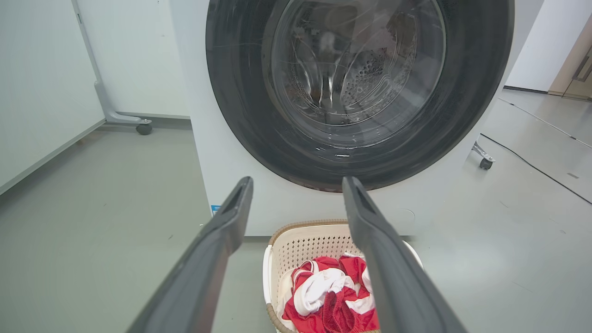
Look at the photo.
Q: Can you tell how far the basket at pixel (300, 242) is from the camera? Answer in a sentence.
A: The camera is separated from the basket at pixel (300, 242) by 524 millimeters.
Q: Which would the camera see as farther away: pixel (335, 71) or pixel (514, 102)? Answer in a sentence.
A: Comparing how far pixel (335, 71) and pixel (514, 102) are from the camera, the farther is pixel (514, 102).
Q: Who's closer to the camera, pixel (103, 103) or pixel (270, 104)? Answer in a sentence.
A: Between pixel (103, 103) and pixel (270, 104), the lens is nearest to pixel (270, 104).
